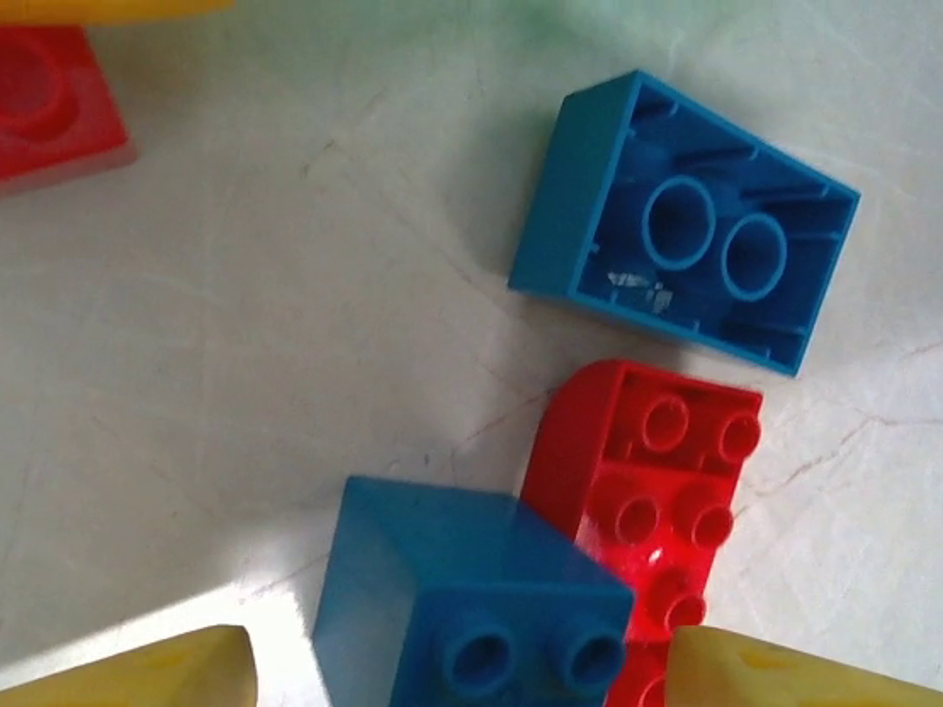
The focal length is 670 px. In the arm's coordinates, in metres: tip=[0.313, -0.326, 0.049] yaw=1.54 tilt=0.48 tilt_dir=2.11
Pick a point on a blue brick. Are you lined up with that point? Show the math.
Blue brick: at (471, 629)
Spot straight below the gripper: (461, 662)
Gap right in the image ≈ -0.005 m
Gap up in the image ≈ 0.014 m
Image right, in the arm's axes = (cos(yaw), sin(yaw)) = (cos(1.54), sin(1.54)) = (0.031, 1.000)
Image up, in the arm's axes = (-sin(yaw), cos(yaw)) = (-1.000, 0.031)
Move = gap right * image right + gap up * image up = -0.005 * (0.031, 1.000) + 0.014 * (-1.000, 0.031) = (-0.014, -0.005) m
Target = tip + move = (0.313, -0.326) + (-0.014, -0.005) = (0.299, -0.331) m
Length of the move = sqrt((-0.014)^2 + (-0.005)^2) = 0.015 m
Lined up (within 0.02 m)? 0.015 < 0.02, so yes
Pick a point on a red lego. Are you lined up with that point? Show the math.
Red lego: at (641, 446)
Spot straight below the gripper: (461, 662)
Gap right in the image ≈ 0.034 m
Gap up in the image ≈ 0.026 m
Image right, in the arm's axes = (cos(yaw), sin(yaw)) = (cos(1.54), sin(1.54)) = (0.031, 1.000)
Image up, in the arm's axes = (-sin(yaw), cos(yaw)) = (-1.000, 0.031)
Move = gap right * image right + gap up * image up = 0.034 * (0.031, 1.000) + 0.026 * (-1.000, 0.031) = (-0.025, 0.035) m
Target = tip + move = (0.313, -0.326) + (-0.025, 0.035) = (0.288, -0.291) m
Length of the move = sqrt((-0.025)^2 + 0.035^2) = 0.043 m
Lined up (within 0.02 m)? 0.043 >= 0.02, so no
